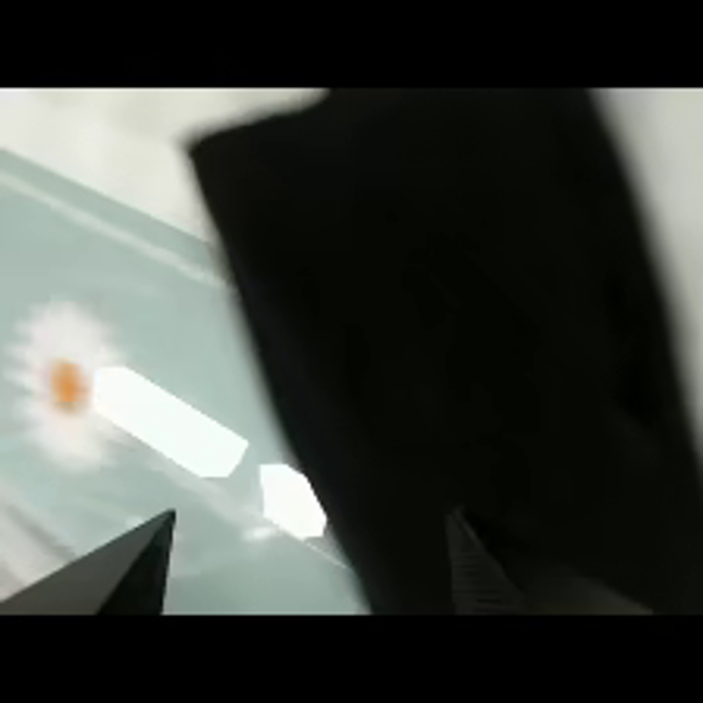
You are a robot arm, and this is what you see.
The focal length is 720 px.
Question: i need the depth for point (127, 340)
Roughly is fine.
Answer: 47 centimeters.

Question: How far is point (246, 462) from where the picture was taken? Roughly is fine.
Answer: 43 centimeters.

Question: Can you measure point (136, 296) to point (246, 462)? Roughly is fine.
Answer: 13 centimeters.

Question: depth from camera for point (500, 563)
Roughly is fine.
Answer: 16 centimeters.

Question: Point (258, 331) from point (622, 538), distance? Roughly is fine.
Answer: 20 centimeters.

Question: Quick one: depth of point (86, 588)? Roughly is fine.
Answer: 14 centimeters.

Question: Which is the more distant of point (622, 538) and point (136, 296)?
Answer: Point (136, 296).

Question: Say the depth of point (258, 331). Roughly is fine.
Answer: 39 centimeters.

